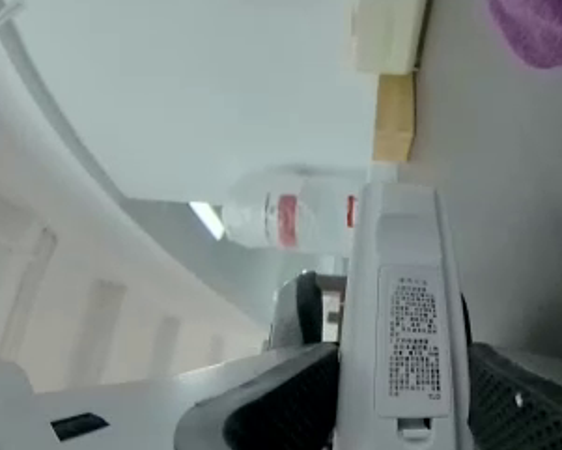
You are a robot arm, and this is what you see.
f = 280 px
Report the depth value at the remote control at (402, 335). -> 85 millimetres
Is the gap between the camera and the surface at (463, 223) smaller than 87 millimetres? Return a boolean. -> false
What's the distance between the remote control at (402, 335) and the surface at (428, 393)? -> 21 millimetres
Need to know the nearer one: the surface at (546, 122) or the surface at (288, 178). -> the surface at (546, 122)
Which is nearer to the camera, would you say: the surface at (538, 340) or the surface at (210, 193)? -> the surface at (538, 340)
